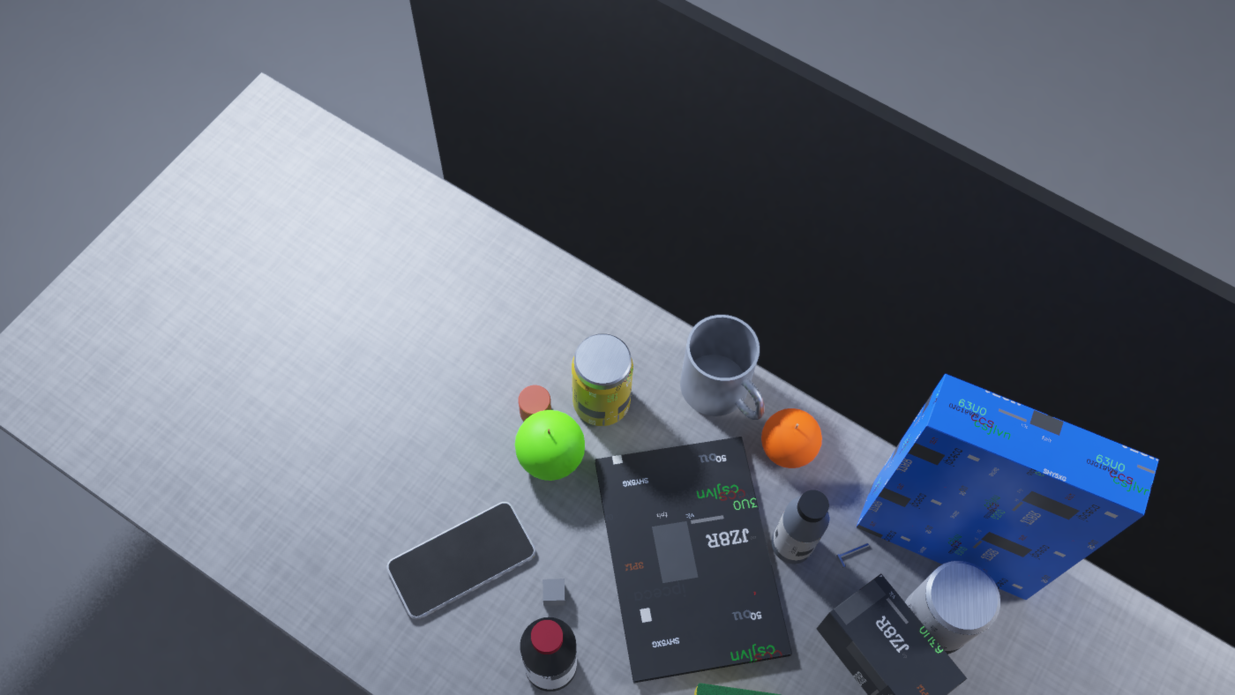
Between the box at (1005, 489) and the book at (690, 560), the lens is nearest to the box.
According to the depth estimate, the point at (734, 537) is 4.3ft from the camera.
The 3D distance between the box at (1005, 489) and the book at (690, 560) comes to 1.2ft.
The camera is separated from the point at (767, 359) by 6.8ft.
